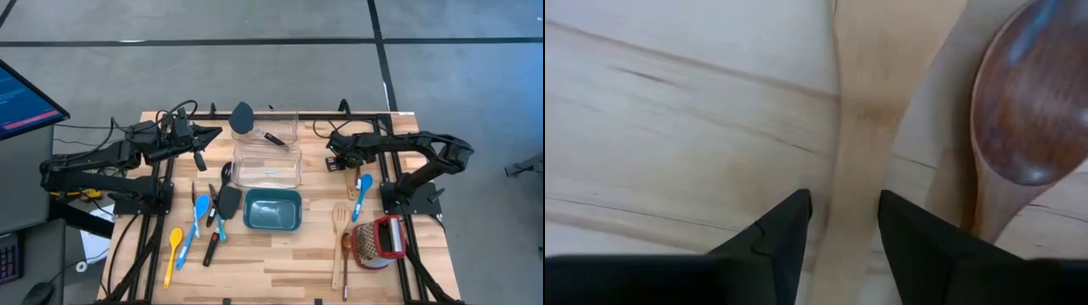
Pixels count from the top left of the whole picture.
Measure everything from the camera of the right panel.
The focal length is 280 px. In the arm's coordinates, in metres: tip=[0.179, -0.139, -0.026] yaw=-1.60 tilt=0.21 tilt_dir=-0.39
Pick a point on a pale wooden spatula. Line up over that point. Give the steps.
Pale wooden spatula: at (863, 135)
Spot straight below the gripper: (843, 200)
Offset right in the image ≈ 0.005 m
Offset up in the image ≈ 0.027 m
Image right, in the arm's axes = (cos(yaw), sin(yaw)) = (cos(-1.60), sin(-1.60)) = (-0.029, -1.000)
Image up, in the arm's axes = (-sin(yaw), cos(yaw)) = (1.000, -0.029)
Move = offset right * image right + offset up * image up = 0.005 * (-0.029, -1.000) + 0.027 * (1.000, -0.029) = (0.027, -0.006) m
New position = tip + move = (0.179, -0.139) + (0.027, -0.006) = (0.206, -0.145) m
Length of the move = sqrt(0.027^2 + (-0.006)^2) = 0.028 m
Lined up before moving (within 0.02 m)? 0.028 >= 0.02, so no
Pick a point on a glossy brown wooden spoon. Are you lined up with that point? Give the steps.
Glossy brown wooden spoon: at (1029, 110)
Spot straight below the gripper: (843, 200)
Offset right in the image ≈ 0.057 m
Offset up in the image ≈ 0.036 m
Image right, in the arm's axes = (cos(yaw), sin(yaw)) = (cos(-1.60), sin(-1.60)) = (-0.029, -1.000)
Image up, in the arm's axes = (-sin(yaw), cos(yaw)) = (1.000, -0.029)
Move = offset right * image right + offset up * image up = 0.057 * (-0.029, -1.000) + 0.036 * (1.000, -0.029) = (0.034, -0.058) m
New position = tip + move = (0.179, -0.139) + (0.034, -0.058) = (0.213, -0.197) m
Length of the move = sqrt(0.034^2 + (-0.058)^2) = 0.067 m
Lined up (within 0.02 m)? 0.067 >= 0.02, so no
